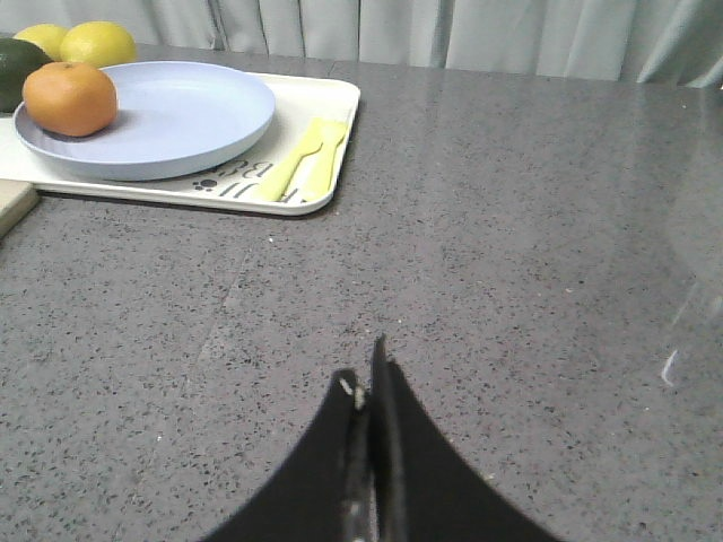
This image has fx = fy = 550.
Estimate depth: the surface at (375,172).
~497 mm
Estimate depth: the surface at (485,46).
~692 mm
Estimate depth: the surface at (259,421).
~288 mm
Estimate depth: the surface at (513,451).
~280 mm
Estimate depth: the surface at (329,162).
~495 mm
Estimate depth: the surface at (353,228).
~426 mm
